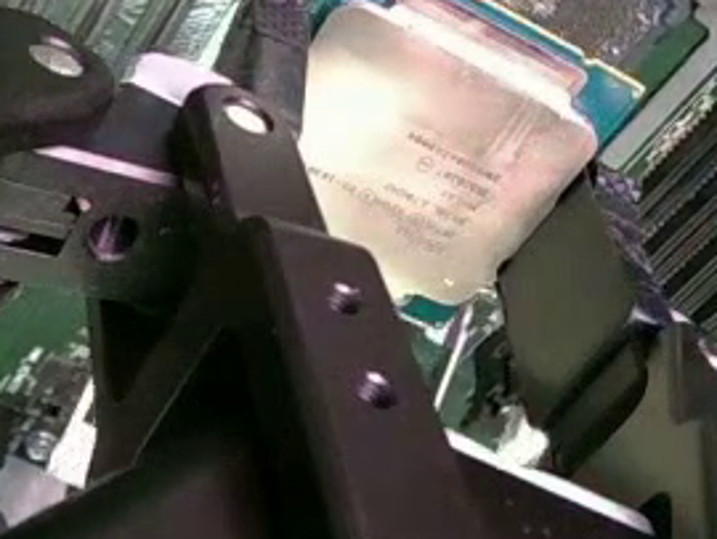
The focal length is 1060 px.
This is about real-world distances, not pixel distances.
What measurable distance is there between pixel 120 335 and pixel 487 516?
0.044 metres

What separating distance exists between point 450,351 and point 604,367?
96 mm

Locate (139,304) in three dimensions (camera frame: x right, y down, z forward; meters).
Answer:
(-0.023, 0.003, 0.109)

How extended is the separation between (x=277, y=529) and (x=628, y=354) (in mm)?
65

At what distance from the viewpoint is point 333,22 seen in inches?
5.30

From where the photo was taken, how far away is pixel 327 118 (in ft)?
0.469

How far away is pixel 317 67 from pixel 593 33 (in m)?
0.061

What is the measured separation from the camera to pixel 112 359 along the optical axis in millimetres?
107

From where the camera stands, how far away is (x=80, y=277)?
0.105 meters

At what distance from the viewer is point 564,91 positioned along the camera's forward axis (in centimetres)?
14.5

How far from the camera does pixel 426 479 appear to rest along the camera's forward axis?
73 millimetres

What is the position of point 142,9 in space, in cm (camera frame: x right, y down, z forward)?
(-3.7, -4.4, 17.6)

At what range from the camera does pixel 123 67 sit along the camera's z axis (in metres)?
0.182

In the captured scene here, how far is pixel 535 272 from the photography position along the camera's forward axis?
0.152 meters

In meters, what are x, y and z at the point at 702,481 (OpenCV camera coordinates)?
(0.030, 0.018, 0.094)

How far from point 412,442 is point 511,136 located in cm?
7.8

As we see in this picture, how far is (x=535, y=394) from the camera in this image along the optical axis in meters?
0.138

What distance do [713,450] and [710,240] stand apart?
115mm
